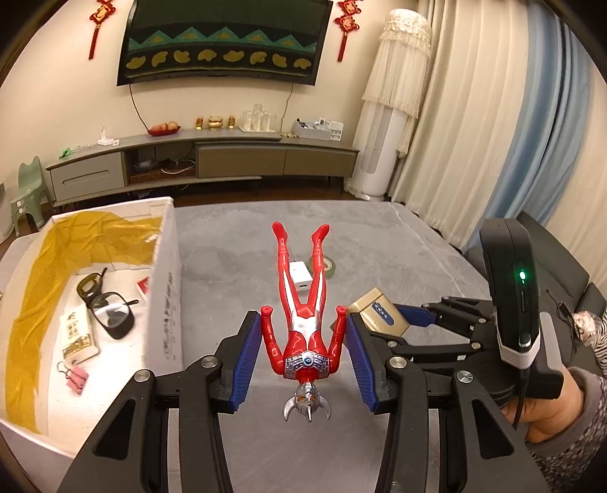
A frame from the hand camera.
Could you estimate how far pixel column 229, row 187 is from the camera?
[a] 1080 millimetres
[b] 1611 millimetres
[b]
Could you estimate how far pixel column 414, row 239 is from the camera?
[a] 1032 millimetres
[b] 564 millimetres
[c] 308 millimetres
[b]
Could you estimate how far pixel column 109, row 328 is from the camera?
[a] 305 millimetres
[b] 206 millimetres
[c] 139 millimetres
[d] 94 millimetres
[b]
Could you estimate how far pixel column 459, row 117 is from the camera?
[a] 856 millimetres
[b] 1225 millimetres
[b]
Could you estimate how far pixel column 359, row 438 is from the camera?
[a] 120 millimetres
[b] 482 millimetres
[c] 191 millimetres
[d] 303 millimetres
[c]
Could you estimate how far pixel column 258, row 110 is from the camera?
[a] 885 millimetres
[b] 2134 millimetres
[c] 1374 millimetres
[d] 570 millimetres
[c]
